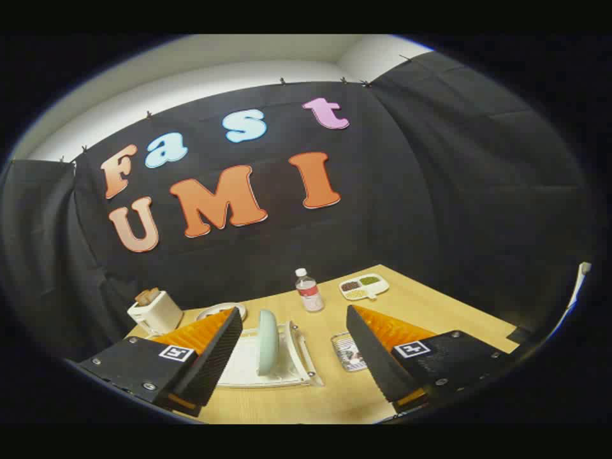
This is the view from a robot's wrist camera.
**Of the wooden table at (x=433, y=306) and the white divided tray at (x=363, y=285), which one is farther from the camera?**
white divided tray

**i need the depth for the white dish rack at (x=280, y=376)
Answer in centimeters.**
32.5

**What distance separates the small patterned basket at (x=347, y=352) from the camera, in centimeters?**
35.4

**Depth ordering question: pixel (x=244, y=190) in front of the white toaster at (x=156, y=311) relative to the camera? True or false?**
False

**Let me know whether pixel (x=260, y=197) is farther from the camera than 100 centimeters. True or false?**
False

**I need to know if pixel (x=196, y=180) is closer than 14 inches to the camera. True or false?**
False

